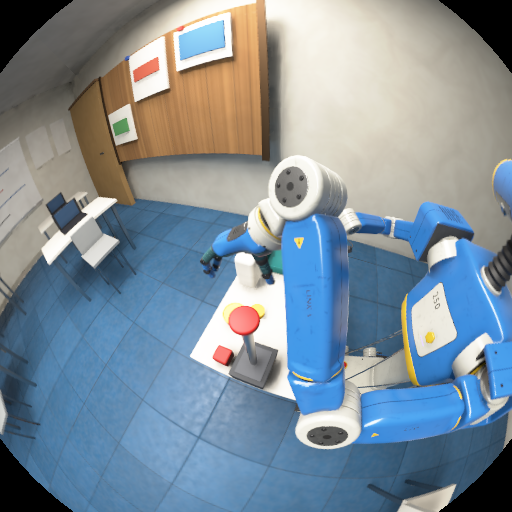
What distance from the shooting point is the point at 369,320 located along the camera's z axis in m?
1.35

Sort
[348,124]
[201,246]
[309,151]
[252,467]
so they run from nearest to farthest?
[252,467] → [348,124] → [309,151] → [201,246]

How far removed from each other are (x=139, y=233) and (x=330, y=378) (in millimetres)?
2781

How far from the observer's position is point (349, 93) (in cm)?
101.9

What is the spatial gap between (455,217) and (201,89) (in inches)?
78.14

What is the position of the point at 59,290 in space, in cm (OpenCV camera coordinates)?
(-276.1, 48.5, 159.5)

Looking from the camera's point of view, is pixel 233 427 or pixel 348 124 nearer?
pixel 233 427

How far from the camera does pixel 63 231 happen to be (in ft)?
4.15

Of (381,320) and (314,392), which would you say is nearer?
(314,392)

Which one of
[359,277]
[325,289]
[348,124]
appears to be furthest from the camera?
[359,277]

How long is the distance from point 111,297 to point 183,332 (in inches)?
39.20

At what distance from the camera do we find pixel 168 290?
1651mm

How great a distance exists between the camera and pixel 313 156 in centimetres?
158.1

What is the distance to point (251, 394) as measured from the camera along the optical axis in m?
1.04

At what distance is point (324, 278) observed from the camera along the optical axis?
0.544 ft

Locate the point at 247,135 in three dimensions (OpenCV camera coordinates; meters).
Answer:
(-0.075, -1.070, 1.447)

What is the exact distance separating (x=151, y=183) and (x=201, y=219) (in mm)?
1280

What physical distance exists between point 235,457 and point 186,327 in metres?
1.07

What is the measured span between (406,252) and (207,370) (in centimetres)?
242.1

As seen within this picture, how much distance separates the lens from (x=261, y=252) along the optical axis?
24.4 centimetres

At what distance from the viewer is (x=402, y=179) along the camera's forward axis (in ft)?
4.32

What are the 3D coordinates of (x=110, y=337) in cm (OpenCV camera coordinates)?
(-134.2, 75.2, 127.0)

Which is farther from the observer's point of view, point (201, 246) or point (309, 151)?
point (201, 246)
